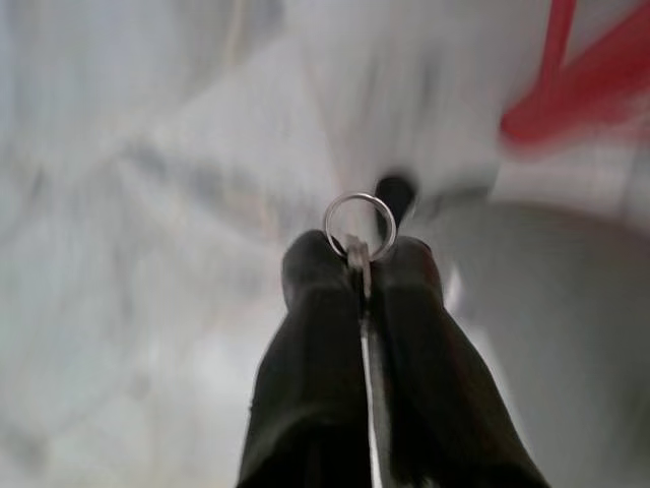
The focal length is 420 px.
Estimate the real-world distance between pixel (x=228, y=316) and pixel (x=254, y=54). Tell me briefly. A string stretched from pixel (x=228, y=316) to pixel (x=254, y=54) would measure 41.1 cm.
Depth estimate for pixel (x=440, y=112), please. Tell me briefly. Along the camera's viewing axis, pixel (x=440, y=112) is 60.7 cm out.
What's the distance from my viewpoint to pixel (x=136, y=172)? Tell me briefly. Pixel (x=136, y=172) lies at roughly 66.4 cm from the camera.
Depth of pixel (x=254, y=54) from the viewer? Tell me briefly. The estimated depth of pixel (x=254, y=54) from the camera is 62.8 cm.
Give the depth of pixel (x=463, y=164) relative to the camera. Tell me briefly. Along the camera's viewing axis, pixel (x=463, y=164) is 60.7 cm out.
